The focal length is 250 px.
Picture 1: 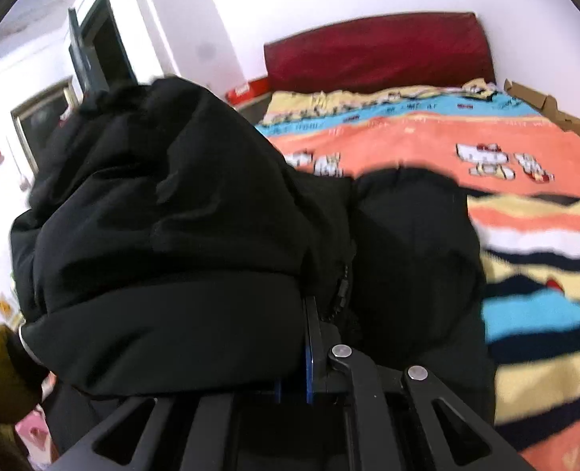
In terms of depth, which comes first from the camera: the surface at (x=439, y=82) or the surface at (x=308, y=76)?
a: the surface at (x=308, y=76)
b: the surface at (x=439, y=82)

b

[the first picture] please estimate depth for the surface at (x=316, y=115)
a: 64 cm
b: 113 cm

b

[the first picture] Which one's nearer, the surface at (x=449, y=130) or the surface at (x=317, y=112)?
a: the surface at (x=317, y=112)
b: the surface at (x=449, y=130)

b

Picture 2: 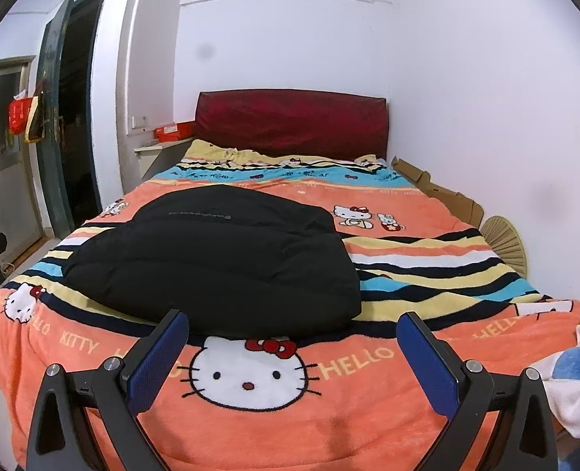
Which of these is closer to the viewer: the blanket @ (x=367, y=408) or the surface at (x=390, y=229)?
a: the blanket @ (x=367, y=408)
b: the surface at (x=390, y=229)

a

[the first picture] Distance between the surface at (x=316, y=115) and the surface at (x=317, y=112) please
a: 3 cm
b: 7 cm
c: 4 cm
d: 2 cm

c

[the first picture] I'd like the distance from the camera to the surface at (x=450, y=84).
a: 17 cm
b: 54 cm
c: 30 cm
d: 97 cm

d

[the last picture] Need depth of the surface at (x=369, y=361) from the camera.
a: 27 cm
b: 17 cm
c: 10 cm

a

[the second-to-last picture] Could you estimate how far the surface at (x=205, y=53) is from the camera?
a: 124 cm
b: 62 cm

a

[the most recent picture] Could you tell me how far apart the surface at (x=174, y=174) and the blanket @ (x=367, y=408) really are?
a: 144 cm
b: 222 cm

a

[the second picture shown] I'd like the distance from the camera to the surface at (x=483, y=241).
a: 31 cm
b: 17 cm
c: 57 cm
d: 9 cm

c

